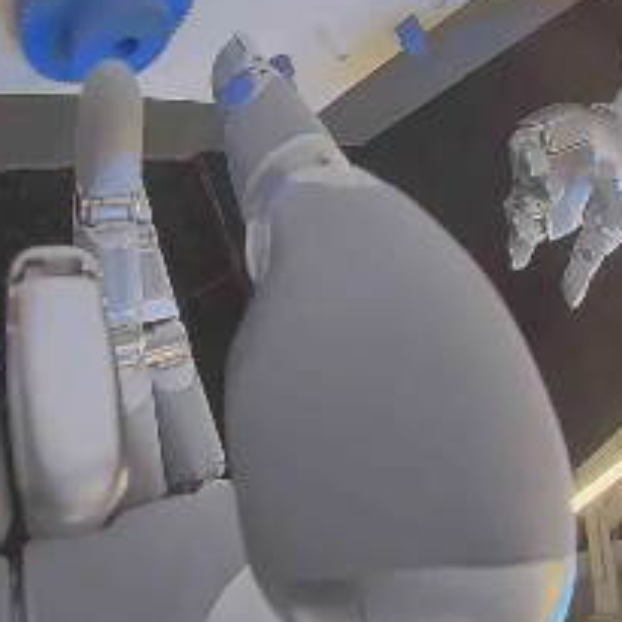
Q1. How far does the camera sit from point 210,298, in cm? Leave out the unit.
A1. 80.0

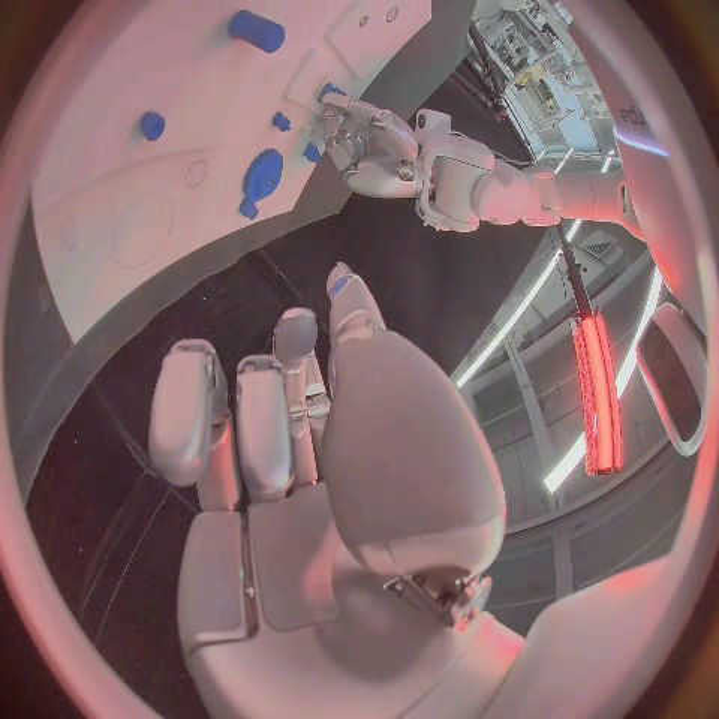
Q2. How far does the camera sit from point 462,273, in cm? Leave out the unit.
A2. 111.3

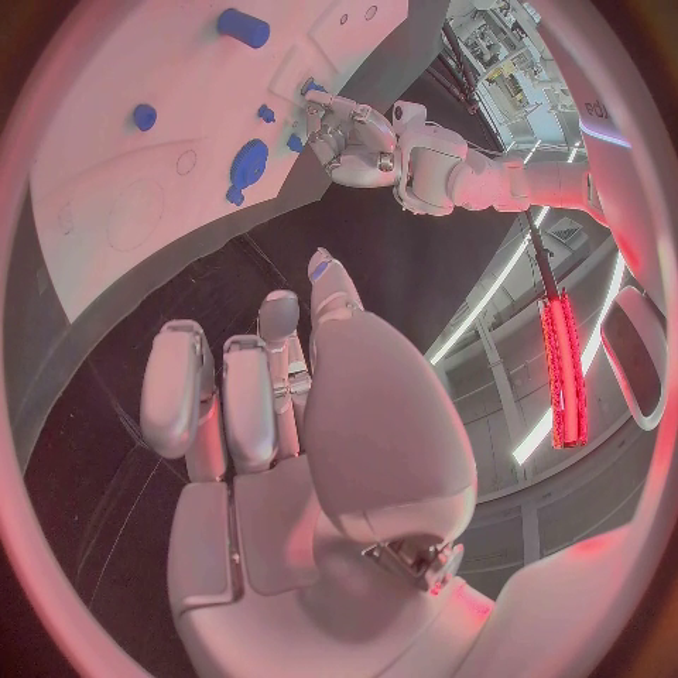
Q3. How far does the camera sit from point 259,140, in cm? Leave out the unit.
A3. 18.4

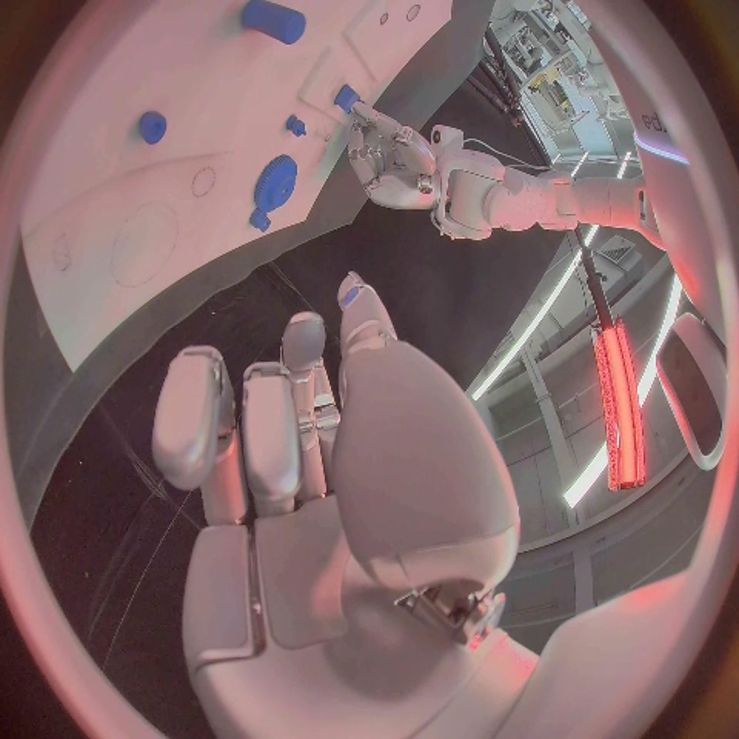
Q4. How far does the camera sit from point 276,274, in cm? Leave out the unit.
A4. 74.2

